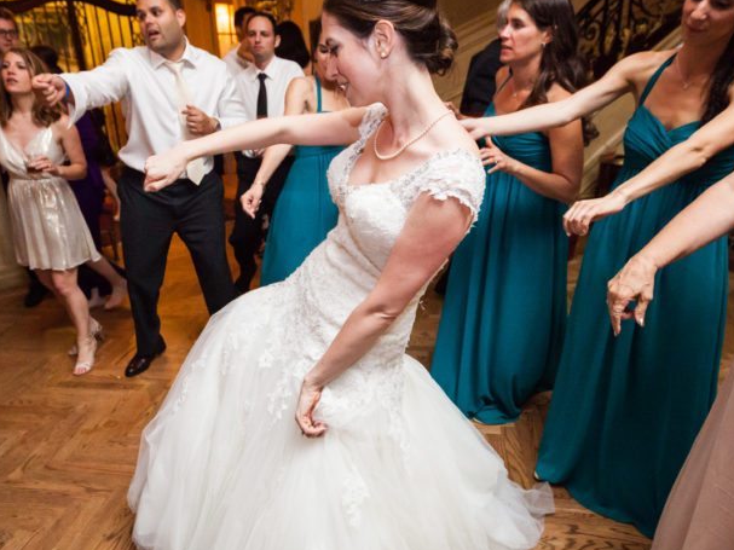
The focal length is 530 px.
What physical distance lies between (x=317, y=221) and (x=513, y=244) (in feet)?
2.81

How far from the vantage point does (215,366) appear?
57.2 inches

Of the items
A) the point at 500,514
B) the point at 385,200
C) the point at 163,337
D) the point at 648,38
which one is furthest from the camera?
the point at 648,38

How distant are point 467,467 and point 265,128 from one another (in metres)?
1.19

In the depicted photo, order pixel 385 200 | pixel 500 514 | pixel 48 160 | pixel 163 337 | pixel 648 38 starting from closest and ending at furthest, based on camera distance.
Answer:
pixel 385 200
pixel 500 514
pixel 48 160
pixel 163 337
pixel 648 38

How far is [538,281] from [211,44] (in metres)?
8.37

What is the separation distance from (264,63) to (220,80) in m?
0.78

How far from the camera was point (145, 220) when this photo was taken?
2.60 m

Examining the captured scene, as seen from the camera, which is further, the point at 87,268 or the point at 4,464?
the point at 87,268

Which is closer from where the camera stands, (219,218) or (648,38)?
(219,218)

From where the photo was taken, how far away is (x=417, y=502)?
1.38 metres

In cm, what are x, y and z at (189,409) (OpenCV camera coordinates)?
(-50, 38, 143)

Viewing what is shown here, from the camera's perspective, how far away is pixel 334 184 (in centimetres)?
132

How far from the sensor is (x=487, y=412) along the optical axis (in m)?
2.46

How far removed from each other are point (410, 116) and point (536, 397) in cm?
191

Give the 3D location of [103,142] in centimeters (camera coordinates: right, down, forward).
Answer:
(-218, -109, 417)

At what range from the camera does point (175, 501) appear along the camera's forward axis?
55.8 inches

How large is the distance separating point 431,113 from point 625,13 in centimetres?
603

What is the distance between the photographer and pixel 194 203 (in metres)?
2.68

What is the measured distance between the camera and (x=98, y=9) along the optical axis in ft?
25.0

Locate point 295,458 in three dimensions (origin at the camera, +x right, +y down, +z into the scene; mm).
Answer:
(-172, 431, 1218)

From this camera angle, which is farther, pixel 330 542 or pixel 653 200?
pixel 653 200

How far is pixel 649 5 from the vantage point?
231 inches
